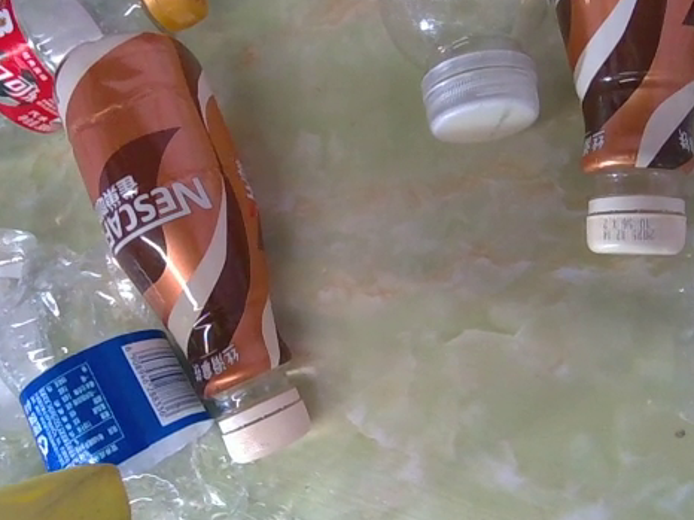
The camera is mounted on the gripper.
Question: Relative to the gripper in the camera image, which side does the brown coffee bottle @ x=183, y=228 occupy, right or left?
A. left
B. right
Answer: A.

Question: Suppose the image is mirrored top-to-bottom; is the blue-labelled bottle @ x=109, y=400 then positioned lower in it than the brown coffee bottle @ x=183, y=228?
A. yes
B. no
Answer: B.

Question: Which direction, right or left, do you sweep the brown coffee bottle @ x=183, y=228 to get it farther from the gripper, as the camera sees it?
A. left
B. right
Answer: A.

